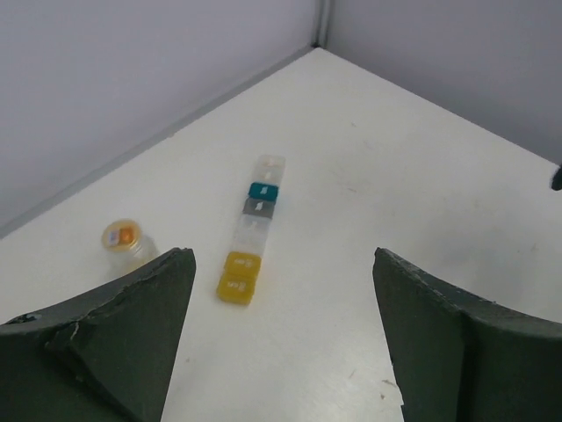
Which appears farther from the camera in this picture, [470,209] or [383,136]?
[383,136]

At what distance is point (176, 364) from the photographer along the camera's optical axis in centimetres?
36.3

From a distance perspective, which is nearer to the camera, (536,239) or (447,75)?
(536,239)

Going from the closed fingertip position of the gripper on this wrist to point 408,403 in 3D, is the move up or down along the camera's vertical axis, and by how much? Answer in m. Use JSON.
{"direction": "down", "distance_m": 0.041}

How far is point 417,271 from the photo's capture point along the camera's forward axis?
112 mm

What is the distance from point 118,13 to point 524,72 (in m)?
0.62

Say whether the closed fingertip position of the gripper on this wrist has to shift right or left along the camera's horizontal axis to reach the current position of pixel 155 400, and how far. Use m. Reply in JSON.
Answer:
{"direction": "left", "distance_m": 0.040}

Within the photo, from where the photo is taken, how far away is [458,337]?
0.248 ft

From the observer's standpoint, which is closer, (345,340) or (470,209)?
(345,340)

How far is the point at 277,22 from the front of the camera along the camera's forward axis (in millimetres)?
650

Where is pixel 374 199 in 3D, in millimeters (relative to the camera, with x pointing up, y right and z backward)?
(23, 138, -510)

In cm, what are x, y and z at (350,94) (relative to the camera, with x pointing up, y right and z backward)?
(22.9, 13.3, -65.6)

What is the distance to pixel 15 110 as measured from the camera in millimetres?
392

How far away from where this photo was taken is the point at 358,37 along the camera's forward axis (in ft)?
2.37

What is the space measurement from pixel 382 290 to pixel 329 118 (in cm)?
51.8

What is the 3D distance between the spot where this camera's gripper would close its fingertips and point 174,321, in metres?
0.05

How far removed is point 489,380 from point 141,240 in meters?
0.34

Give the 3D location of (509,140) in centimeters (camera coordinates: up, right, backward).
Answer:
(14.0, 43.2, -64.4)

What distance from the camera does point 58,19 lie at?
375 millimetres

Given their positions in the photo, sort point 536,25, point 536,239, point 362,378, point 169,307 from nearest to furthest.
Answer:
point 169,307 → point 362,378 → point 536,239 → point 536,25

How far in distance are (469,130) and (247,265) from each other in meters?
0.48

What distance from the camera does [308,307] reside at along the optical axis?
0.41 metres

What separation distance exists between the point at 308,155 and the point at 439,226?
0.22 metres

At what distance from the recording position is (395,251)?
0.46 m

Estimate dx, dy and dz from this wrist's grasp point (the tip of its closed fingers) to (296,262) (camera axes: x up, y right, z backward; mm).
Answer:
(-43, 19, -292)

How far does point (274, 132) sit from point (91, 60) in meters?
0.28

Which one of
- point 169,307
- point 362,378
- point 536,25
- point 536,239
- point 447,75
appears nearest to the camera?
point 169,307
